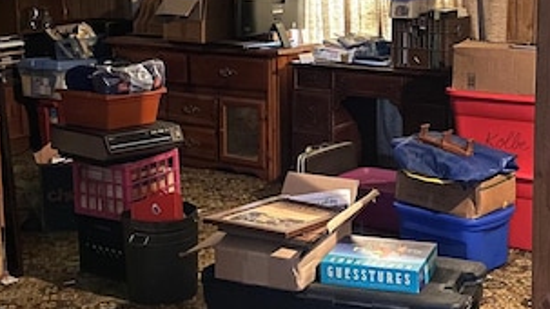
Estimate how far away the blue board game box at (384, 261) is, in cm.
286.5
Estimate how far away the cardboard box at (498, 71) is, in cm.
427.7
